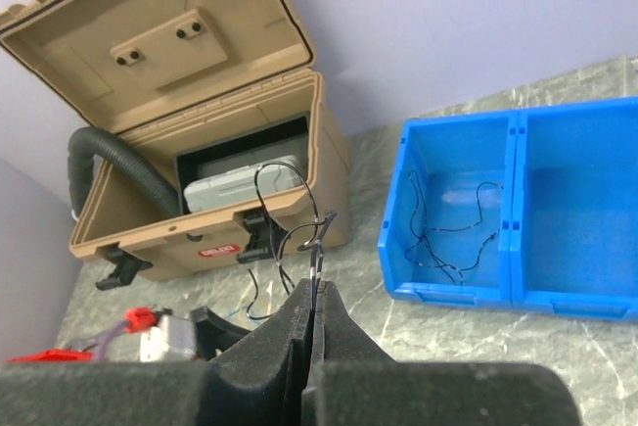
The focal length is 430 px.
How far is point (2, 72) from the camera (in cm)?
70.9
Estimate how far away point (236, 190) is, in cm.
64.7
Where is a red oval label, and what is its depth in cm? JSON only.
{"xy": [213, 252], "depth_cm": 69.7}
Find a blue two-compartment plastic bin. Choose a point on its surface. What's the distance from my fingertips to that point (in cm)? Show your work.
Where the fingertips would meet: pixel (316, 286), depth: about 14.9 cm
Blue two-compartment plastic bin: pixel (585, 254), depth: about 52.4 cm
Ahead = object depth - fingertip depth = 52.4 - 14.9 = 37.5 cm
Right of the fingertips: about 32.0 cm
Down from the fingertips: about 0.7 cm
Straight-line distance = sqrt(ahead^2 + right^2 + down^2) = sqrt(37.5^2 + 32.0^2 + 0.7^2) = 49.3 cm
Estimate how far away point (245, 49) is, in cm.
67.2
